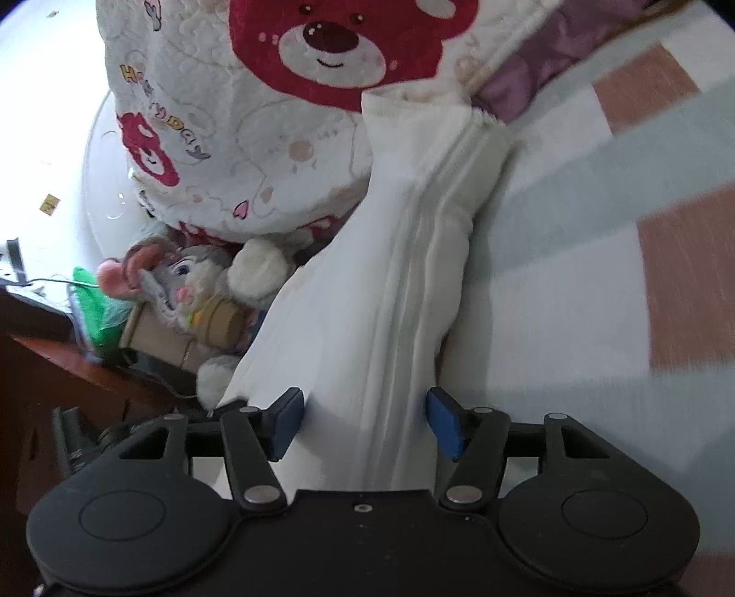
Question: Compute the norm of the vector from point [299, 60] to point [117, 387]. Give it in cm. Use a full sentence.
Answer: A straight line from point [299, 60] to point [117, 387] would be 58.7 centimeters long.

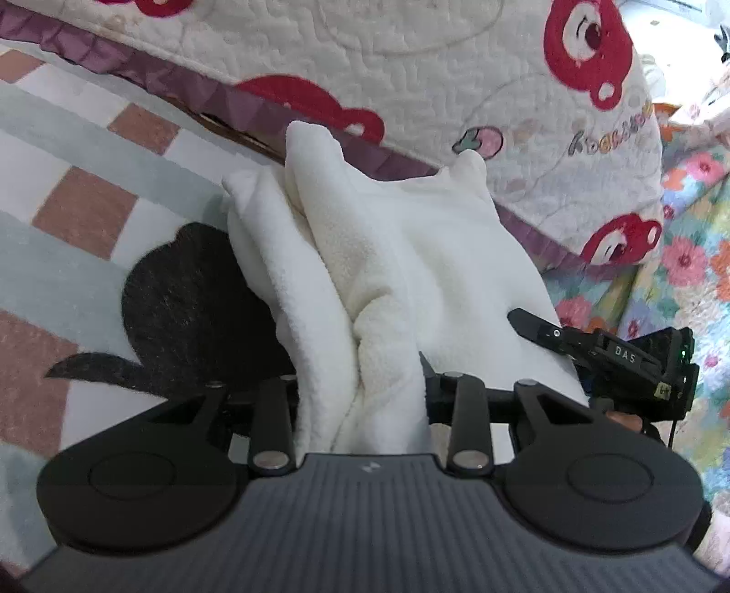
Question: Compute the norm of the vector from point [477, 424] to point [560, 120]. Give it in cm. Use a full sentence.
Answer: A straight line from point [477, 424] to point [560, 120] would be 50.9 centimeters long.

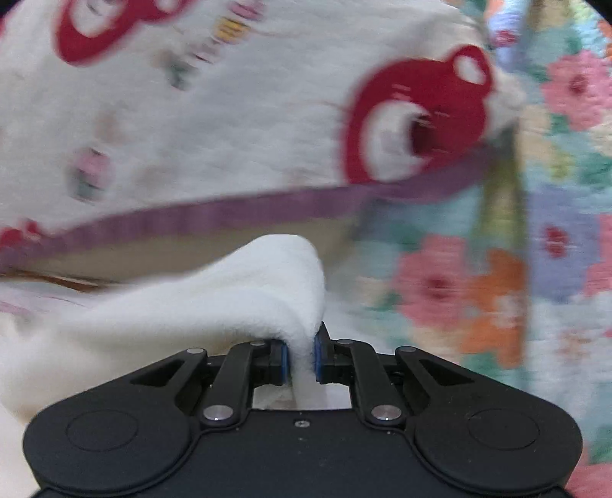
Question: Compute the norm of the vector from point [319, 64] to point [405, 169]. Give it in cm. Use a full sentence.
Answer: A straight line from point [319, 64] to point [405, 169] would be 17.3 centimeters long.

